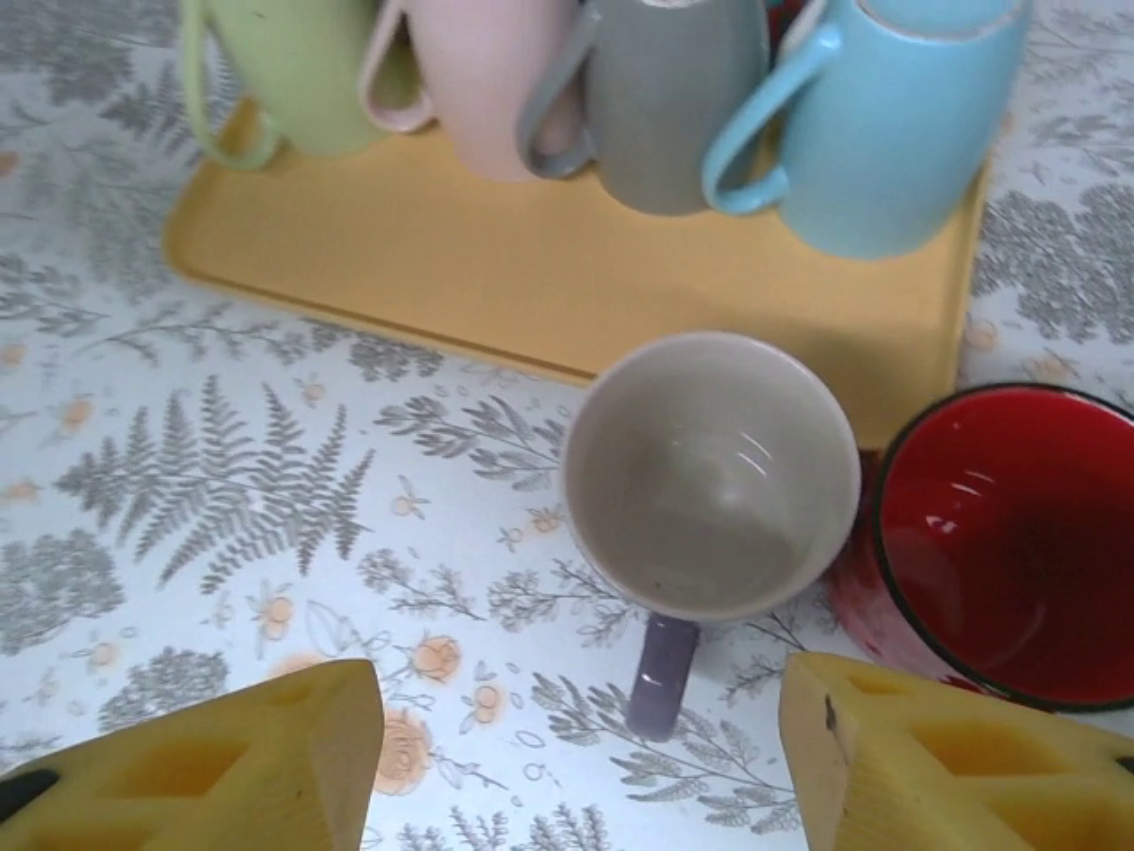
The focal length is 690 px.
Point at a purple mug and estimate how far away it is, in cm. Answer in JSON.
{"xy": [709, 470], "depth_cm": 27.2}
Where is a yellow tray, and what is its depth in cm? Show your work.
Location: (443, 249)
Opposite edges: (173, 266), (966, 304)
Span in the image = √((966 - 173)² + (304 - 266)²) = 794 px
Real span ≈ 37.5 cm
Distance = focal length · real span / span in the image = 690 · 37.5 / 794 = 32.6 cm
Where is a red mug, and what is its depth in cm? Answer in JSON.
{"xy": [1010, 532], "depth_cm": 25.0}
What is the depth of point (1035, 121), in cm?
32.3
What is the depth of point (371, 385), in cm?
32.3
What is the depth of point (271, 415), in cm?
32.4
